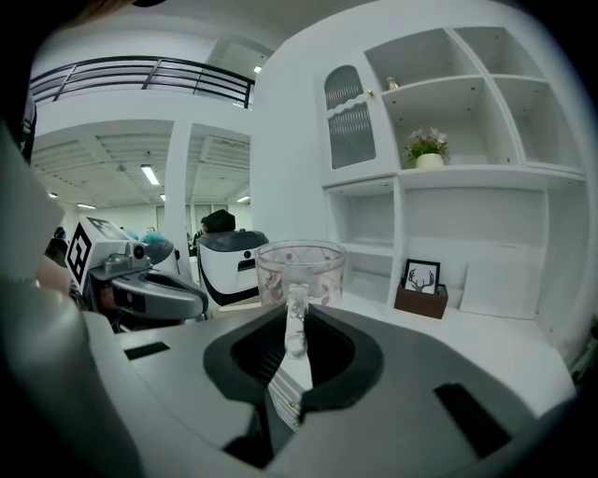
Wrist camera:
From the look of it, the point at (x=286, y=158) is 113.6 centimetres from the camera.
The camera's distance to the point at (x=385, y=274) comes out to 64.4 centimetres.
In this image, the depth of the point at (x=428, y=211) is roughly 48.3 centimetres.
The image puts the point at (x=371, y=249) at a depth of 46.9 centimetres.
